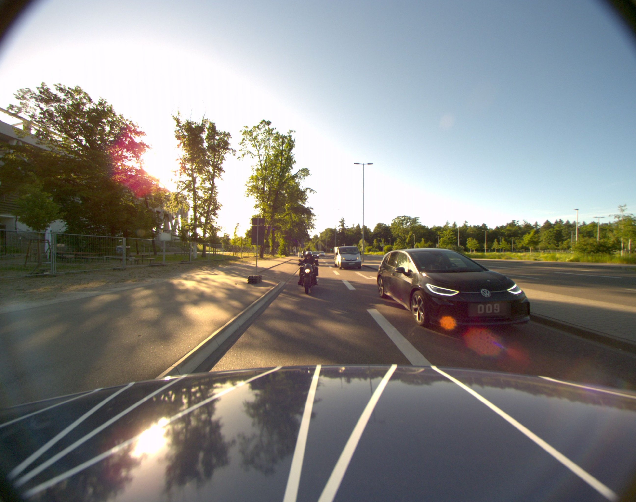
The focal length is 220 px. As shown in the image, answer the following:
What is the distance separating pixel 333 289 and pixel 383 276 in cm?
336

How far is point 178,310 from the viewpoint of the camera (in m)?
5.85

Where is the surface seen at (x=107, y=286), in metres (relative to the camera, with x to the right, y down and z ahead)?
(-8.53, 1.33, 9.00)

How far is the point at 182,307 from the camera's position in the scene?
606 centimetres

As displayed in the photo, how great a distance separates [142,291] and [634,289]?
1807cm

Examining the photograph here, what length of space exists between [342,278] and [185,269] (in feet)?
37.1

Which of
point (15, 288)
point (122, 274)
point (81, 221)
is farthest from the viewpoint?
point (81, 221)

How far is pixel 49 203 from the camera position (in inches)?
518

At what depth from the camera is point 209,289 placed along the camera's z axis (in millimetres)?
8989

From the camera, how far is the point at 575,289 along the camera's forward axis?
8.45m

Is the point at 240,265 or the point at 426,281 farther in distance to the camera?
the point at 240,265

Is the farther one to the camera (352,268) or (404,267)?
(352,268)

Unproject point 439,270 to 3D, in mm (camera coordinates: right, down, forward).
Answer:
(3224, 458, 6013)

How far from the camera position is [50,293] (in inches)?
291

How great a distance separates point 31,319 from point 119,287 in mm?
4360

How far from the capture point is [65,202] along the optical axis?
22.3 m

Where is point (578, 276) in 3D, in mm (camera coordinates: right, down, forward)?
(13700, 1228, 11813)

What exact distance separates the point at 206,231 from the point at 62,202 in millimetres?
13489

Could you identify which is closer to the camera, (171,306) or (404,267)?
(404,267)

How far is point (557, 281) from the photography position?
418 inches

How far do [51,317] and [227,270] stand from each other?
11.7 meters

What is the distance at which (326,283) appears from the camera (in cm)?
1159

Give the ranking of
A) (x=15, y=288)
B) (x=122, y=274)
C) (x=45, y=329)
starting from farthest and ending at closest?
1. (x=122, y=274)
2. (x=15, y=288)
3. (x=45, y=329)
